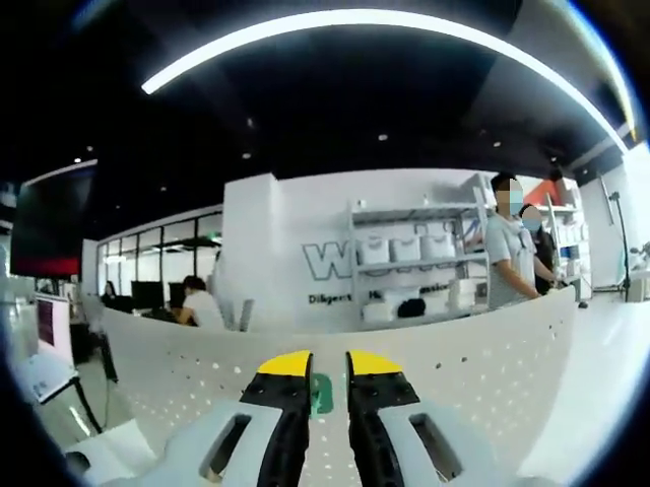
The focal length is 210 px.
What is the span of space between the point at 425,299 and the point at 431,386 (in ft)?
7.04

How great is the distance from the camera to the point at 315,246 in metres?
2.72

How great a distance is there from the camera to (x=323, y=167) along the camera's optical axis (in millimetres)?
2698

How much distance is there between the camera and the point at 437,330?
151mm

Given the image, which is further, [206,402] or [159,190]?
[159,190]

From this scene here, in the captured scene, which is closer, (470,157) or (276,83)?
(276,83)

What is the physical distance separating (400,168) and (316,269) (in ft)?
5.83

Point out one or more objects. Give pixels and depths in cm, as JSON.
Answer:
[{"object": "green hook", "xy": [320, 392], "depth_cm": 15.5}, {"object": "white pegboard", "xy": [488, 375], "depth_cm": 13.7}]

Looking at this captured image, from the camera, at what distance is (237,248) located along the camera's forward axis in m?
2.56

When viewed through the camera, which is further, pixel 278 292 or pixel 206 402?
pixel 278 292

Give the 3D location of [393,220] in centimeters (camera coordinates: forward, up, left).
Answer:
(247.4, 36.5, -76.8)

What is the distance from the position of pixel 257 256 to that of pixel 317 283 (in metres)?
0.81

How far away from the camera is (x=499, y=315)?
0.473ft

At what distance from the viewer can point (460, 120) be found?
172.1 cm

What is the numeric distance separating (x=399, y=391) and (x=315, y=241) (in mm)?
2678

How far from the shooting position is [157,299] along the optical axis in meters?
2.19

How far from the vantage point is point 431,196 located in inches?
102.10

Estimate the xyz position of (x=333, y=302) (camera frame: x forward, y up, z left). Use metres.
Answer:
(2.611, -0.638, -0.057)
